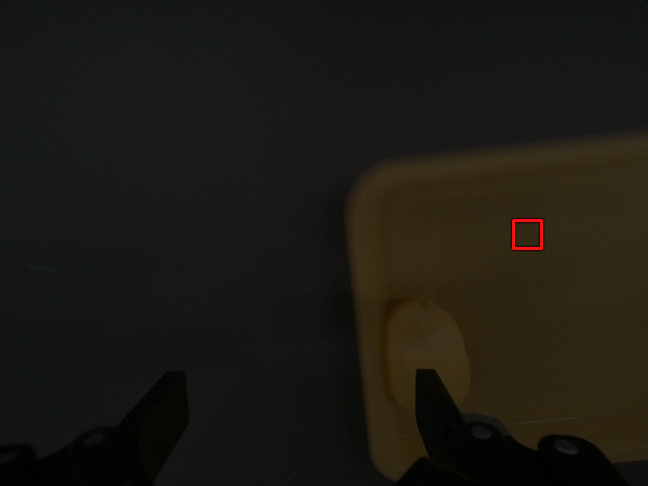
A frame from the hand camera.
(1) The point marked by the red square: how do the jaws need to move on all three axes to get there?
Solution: right by 16.5 centimetres, up by 6.0 centimetres and forward by 14.4 centimetres
